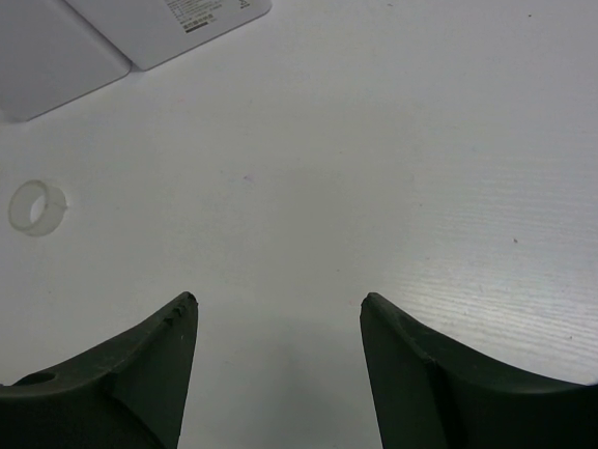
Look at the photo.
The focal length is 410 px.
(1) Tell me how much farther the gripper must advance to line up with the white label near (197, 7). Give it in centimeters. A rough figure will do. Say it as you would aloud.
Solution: Twenty-nine centimetres.
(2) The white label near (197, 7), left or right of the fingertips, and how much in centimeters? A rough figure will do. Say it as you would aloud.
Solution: Left by seven centimetres.
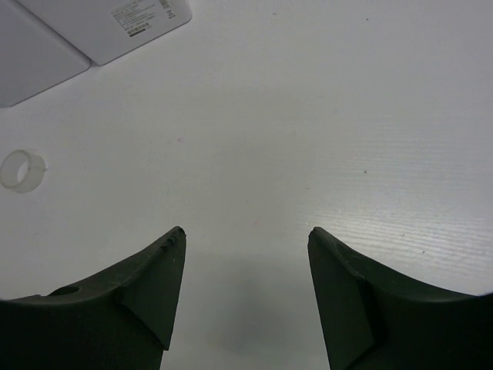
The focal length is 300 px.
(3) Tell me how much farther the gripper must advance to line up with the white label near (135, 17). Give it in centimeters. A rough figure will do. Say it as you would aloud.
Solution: Thirty centimetres.
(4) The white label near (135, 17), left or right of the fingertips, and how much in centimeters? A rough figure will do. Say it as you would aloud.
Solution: Left by thirteen centimetres.
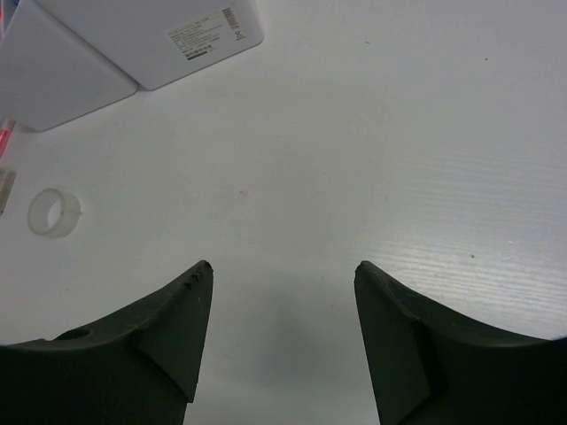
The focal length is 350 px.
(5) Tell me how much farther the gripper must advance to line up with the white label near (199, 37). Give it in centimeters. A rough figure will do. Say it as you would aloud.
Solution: Twenty-six centimetres.
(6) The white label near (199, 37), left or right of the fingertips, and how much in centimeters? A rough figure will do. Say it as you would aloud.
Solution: Left by eight centimetres.
